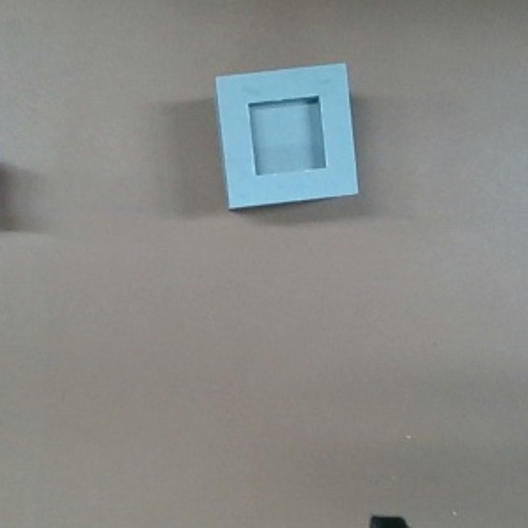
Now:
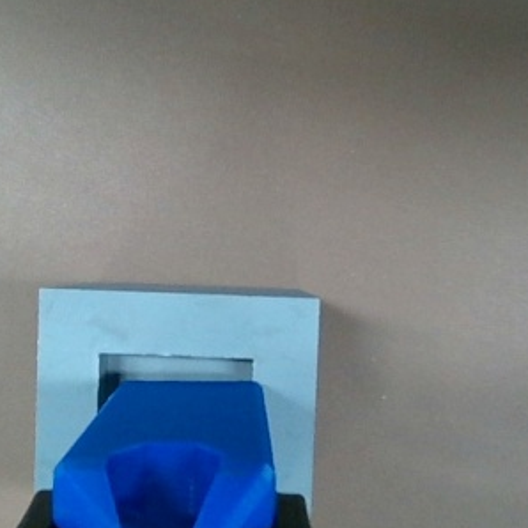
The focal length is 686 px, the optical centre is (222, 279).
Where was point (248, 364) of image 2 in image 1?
[314, 101]
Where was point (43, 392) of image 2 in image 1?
[223, 126]
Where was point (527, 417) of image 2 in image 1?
[450, 137]
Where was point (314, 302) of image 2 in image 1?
[343, 64]
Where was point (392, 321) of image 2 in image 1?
[373, 96]
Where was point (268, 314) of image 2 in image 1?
[321, 74]
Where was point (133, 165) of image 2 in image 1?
[224, 32]
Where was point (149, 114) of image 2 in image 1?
[228, 2]
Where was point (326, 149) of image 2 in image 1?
[326, 9]
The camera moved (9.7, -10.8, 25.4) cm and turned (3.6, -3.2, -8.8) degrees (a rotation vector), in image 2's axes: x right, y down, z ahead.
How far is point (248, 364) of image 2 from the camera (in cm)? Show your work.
Match in image 1: (314, 101)
Lens distortion: small
Corrected for the turn = (314, 101) rotated by (-3.6, 3.2, 8.8) degrees = (375, 164)
Shift in y = 164 - 364 = -200 px
Pixels from centre = 164 - 279 = -115 px
Depth = (focal length * move down - pixels from centre * move ahead) / shift = (686 * (-10.8) - (-115) * 25.4) / (-200) = (-7408.8 - (-2921)) / (-200) = -4487.8 / (-200) = 22.4 cm
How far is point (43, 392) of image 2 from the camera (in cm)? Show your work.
Match in image 1: (223, 126)
Lens distortion: small
Corrected for the turn = (223, 126) rotated by (-3.6, 3.2, 8.8) degrees = (281, 175)
Shift in x = 281 - 43 = 238 px
Pixels from centre = 281 - 222 = 59 px
Depth = (focal length * move right - pixels from centre * move ahead) / shift = (686 * 9.7 - 59 * 25.4) / 238 = (6654.2 - 1498.6) / 238 = 5155.6 / 238 = 21.7 cm
